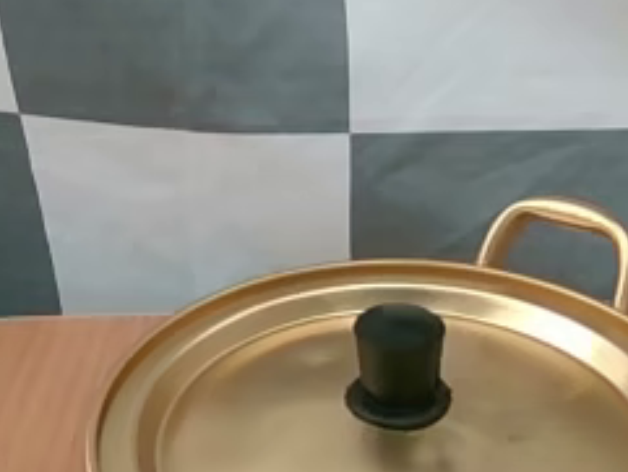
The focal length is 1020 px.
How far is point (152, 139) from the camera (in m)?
0.462
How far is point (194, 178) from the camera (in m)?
0.466
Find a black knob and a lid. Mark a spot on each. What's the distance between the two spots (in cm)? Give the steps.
Black knob: pixel (399, 392), depth ≈ 26.2 cm
Lid: pixel (475, 468), depth ≈ 25.0 cm
Gap in the image plane ≈ 2.4 cm
Depth gap = 26.2 - 25.0 = 1.2 cm
Straight-line distance = sqrt(gap in the image plane^2 + depth gap^2) = sqrt(2.4^2 + 1.2^2) = 2.7 cm
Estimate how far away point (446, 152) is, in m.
0.454
